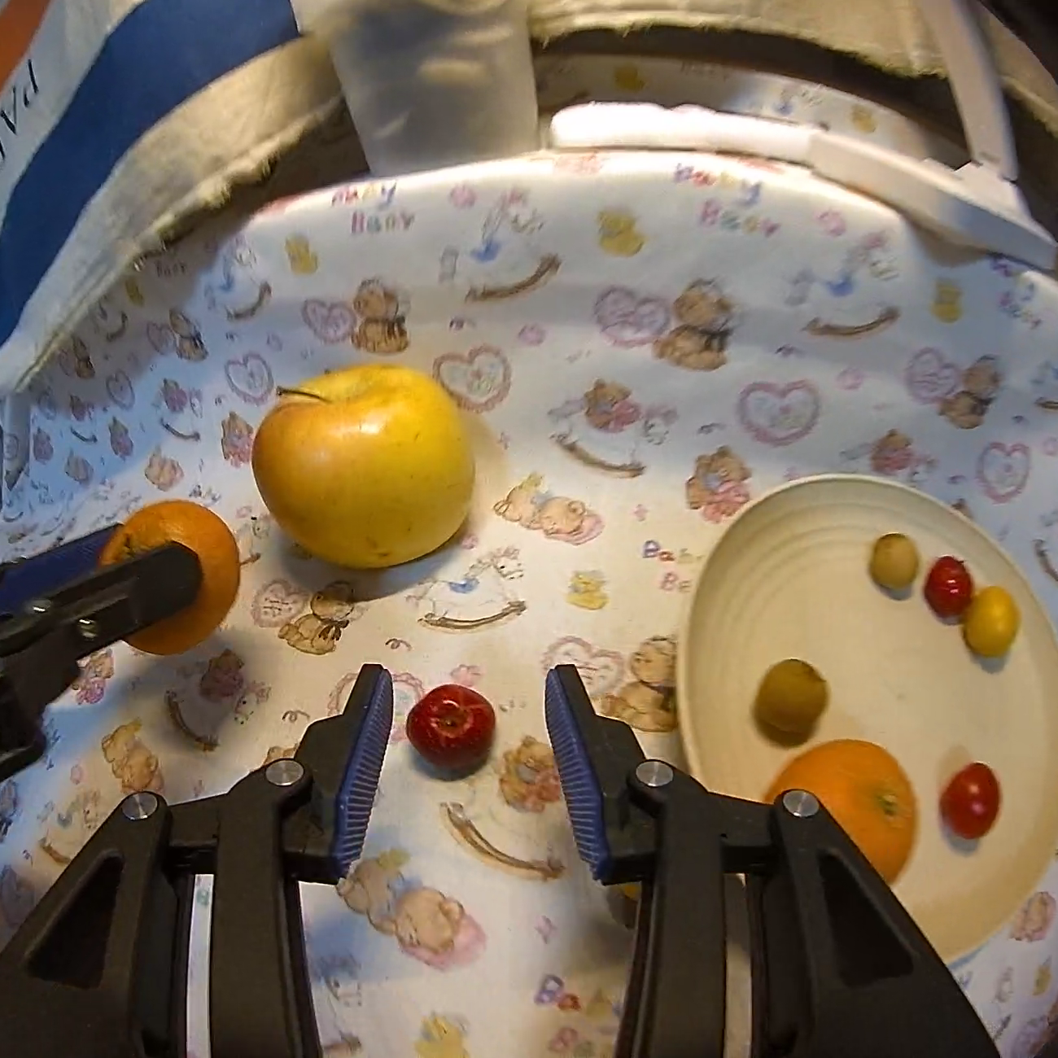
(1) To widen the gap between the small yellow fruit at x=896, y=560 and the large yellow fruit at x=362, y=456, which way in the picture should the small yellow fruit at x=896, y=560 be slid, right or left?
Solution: right
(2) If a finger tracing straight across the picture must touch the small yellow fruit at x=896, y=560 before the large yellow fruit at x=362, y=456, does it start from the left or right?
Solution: right
